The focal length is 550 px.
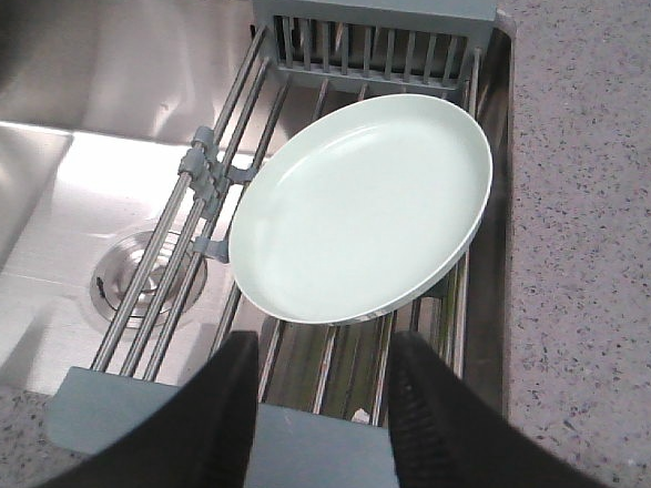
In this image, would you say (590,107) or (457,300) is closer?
(457,300)

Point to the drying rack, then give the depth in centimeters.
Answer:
(307,435), 23.7 centimeters

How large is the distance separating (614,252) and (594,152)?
0.072 meters

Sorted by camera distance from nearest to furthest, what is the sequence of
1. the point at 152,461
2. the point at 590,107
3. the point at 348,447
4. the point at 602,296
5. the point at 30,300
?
the point at 152,461
the point at 348,447
the point at 602,296
the point at 590,107
the point at 30,300

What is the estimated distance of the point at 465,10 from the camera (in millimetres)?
406

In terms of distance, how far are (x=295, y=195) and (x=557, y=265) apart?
0.607ft

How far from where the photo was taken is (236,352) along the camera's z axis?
107 mm

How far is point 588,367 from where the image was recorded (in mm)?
251

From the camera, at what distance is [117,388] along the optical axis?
0.254 metres

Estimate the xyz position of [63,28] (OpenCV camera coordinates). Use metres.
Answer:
(-0.240, -0.199, 0.506)

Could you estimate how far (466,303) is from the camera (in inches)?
11.10

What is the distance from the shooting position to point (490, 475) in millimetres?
70

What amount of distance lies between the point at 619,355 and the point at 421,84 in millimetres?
279

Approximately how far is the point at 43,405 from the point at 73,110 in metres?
0.420

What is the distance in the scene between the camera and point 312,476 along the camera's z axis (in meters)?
0.227

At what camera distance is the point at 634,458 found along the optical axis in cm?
23.0

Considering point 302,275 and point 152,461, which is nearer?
point 152,461

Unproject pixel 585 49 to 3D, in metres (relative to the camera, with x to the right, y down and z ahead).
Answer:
(0.180, -0.135, 0.381)
